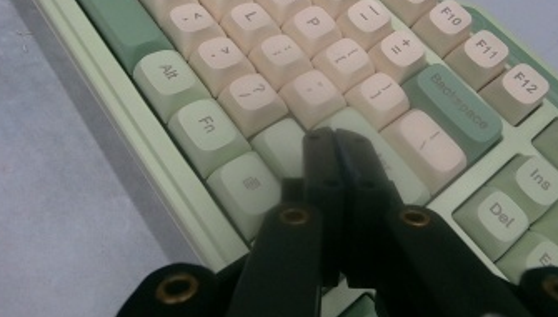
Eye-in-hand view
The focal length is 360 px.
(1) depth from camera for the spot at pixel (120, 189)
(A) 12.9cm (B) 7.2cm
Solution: A
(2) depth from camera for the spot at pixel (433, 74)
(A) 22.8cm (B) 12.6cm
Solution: B
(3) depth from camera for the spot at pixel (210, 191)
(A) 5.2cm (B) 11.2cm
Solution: B
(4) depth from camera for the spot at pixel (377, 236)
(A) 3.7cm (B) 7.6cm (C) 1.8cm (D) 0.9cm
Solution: B
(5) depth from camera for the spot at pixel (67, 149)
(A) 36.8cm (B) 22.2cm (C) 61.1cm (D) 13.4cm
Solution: D
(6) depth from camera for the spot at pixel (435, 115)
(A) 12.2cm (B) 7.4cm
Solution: A
